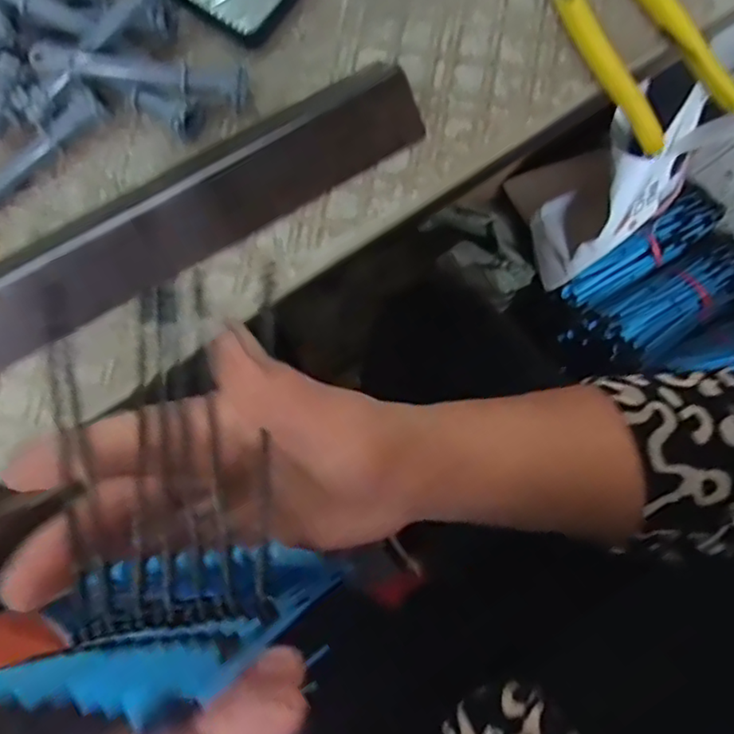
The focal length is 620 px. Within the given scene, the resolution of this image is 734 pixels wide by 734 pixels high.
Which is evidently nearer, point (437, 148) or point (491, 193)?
point (437, 148)

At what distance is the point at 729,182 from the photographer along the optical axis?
0.91m

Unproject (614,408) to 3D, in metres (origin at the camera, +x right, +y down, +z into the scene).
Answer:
(0.110, 0.018, 0.276)

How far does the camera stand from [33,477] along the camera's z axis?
0.21 m

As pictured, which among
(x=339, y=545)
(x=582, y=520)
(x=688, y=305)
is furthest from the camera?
(x=688, y=305)

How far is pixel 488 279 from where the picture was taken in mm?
894

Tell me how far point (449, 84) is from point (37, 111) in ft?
0.66

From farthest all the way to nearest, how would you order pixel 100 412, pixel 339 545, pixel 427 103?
pixel 427 103 → pixel 339 545 → pixel 100 412

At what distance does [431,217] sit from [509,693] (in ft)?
2.50

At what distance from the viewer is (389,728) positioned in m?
0.44

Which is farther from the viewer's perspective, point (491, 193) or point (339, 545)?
point (491, 193)

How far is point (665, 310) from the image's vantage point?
0.86m

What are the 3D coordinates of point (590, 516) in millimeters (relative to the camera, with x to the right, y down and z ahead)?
(100, 66, 279)

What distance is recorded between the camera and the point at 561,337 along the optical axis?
961 mm

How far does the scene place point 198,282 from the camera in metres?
0.23

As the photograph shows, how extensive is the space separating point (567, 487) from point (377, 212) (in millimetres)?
155

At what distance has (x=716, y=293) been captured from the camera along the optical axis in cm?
89.9

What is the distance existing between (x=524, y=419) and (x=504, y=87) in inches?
6.64

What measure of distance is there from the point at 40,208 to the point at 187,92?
9.2 cm

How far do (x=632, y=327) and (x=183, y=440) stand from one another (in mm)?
759

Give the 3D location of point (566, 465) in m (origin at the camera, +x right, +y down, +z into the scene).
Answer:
(0.087, 0.042, 0.271)

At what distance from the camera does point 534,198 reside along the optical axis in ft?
2.63

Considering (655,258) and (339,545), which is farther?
(655,258)
